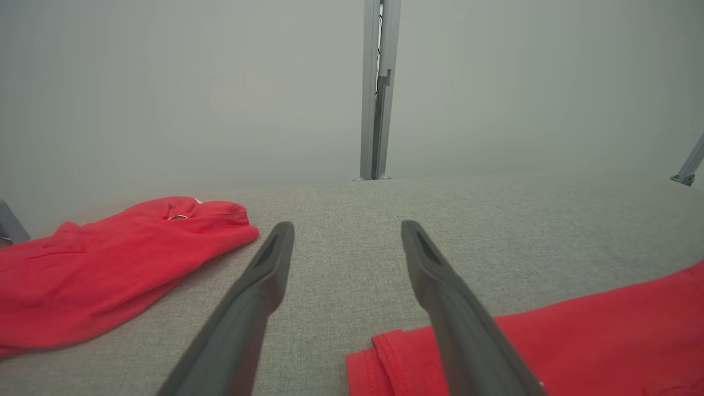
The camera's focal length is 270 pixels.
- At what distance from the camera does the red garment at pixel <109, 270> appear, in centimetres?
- About 20.3 cm.
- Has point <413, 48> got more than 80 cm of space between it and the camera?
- no
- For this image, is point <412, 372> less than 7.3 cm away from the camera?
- no
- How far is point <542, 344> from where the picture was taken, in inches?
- It's roughly 7.0 in from the lens.
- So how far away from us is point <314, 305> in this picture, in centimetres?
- The depth is 20.9 cm.
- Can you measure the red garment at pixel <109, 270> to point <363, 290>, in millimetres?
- Straight line: 199 mm.
